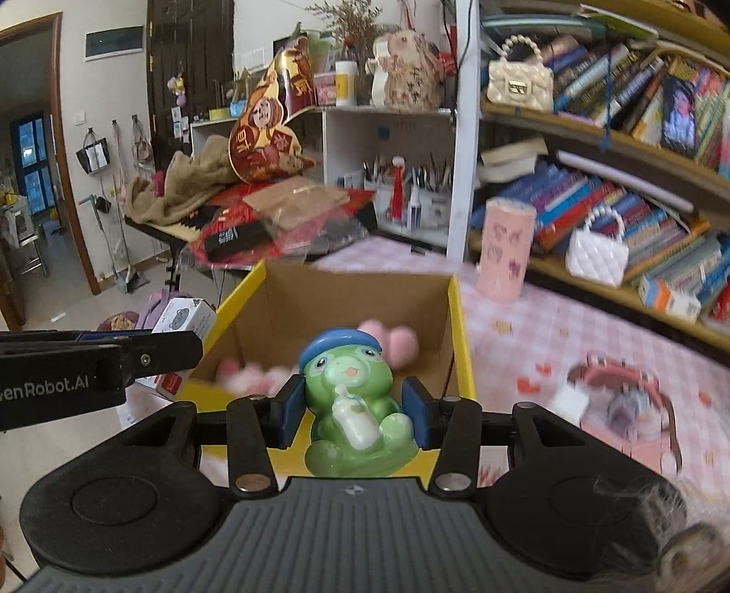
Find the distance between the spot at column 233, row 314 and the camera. around 35 cm
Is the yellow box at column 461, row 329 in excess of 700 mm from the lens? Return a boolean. false
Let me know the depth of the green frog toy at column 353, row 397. around 13 cm
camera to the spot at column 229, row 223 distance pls around 79 cm
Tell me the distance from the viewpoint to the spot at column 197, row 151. around 128 cm
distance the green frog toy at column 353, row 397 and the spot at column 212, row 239 around 67 cm
